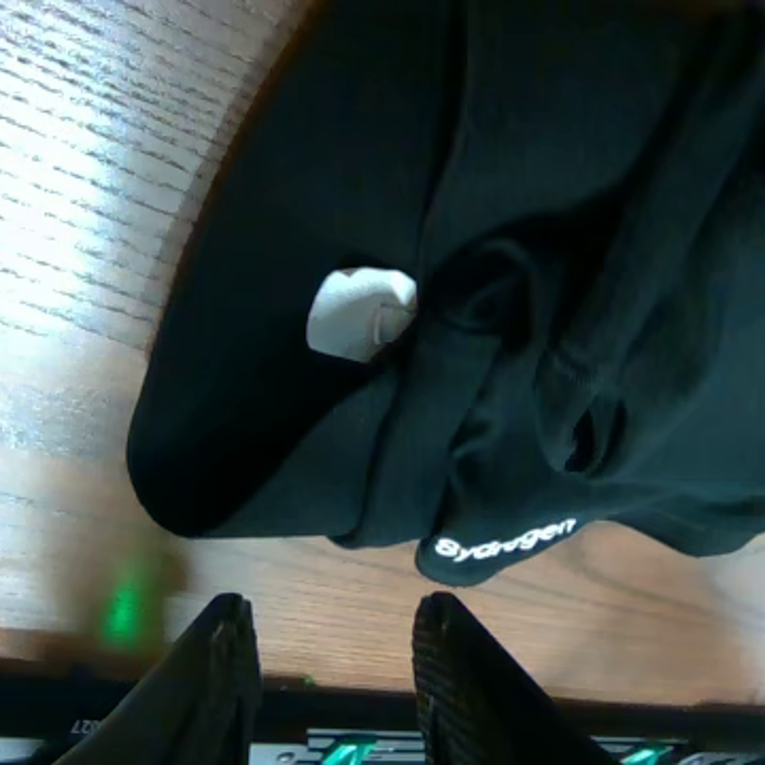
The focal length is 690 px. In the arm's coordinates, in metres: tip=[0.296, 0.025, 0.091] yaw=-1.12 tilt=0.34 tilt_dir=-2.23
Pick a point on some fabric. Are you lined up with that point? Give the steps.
Fabric: pixel (702, 353)
Going straight down, the gripper lands at: (272, 254)
Error right in the image ~ 0.103 m
Error up in the image ~ -0.021 m
Image right, in the arm's axes = (cos(yaw), sin(yaw)) = (cos(-1.12), sin(-1.12)) = (0.436, -0.900)
Image up, in the arm's axes = (-sin(yaw), cos(yaw)) = (0.900, 0.436)
Move = error right * image right + error up * image up = 0.103 * (0.436, -0.900) + (-0.021) * (0.900, 0.436) = (0.026, -0.102) m
Target = tip + move = (0.296, 0.025) + (0.026, -0.102) = (0.322, -0.077) m
Length of the move = sqrt(0.026**2 + (-0.102)**2) = 0.105 m
Lined up (within 0.02 m)? 0.105 >= 0.02, so no
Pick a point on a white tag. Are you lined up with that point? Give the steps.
White tag: pixel (362, 315)
Going straight down, the gripper lands at: (272, 254)
Error right in the image ~ 0.021 m
Error up in the image ~ -0.017 m
Image right, in the arm's axes = (cos(yaw), sin(yaw)) = (cos(-1.12), sin(-1.12)) = (0.436, -0.900)
Image up, in the arm's axes = (-sin(yaw), cos(yaw)) = (0.900, 0.436)
Move = error right * image right + error up * image up = 0.021 * (0.436, -0.900) + (-0.017) * (0.900, 0.436) = (-0.006, -0.026) m
Target = tip + move = (0.296, 0.025) + (-0.006, -0.026) = (0.290, -0.001) m
Length of the move = sqrt((-0.006)**2 + (-0.026)**2) = 0.027 m
Lined up (within 0.02 m)? 0.027 >= 0.02, so no
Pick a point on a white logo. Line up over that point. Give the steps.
White logo: pixel (451, 551)
Going straight down, the gripper lands at: (272, 254)
Error right in the image ~ 0.048 m
Error up in the image ~ -0.094 m
Image right, in the arm's axes = (cos(yaw), sin(yaw)) = (cos(-1.12), sin(-1.12)) = (0.436, -0.900)
Image up, in the arm's axes = (-sin(yaw), cos(yaw)) = (0.900, 0.436)
Move = error right * image right + error up * image up = 0.048 * (0.436, -0.900) + (-0.094) * (0.900, 0.436) = (-0.064, -0.084) m
Target = tip + move = (0.296, 0.025) + (-0.064, -0.084) = (0.232, -0.059) m
Length of the move = sqrt((-0.064)**2 + (-0.084)**2) = 0.106 m
Lined up before moving (within 0.02 m)? 0.106 >= 0.02, so no
